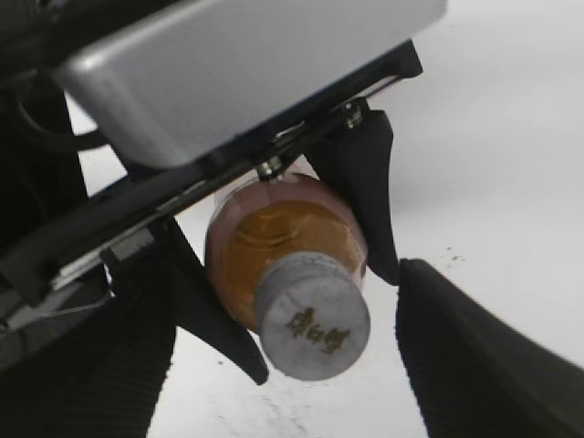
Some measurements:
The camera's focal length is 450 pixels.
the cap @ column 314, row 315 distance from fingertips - 1.2 centimeters
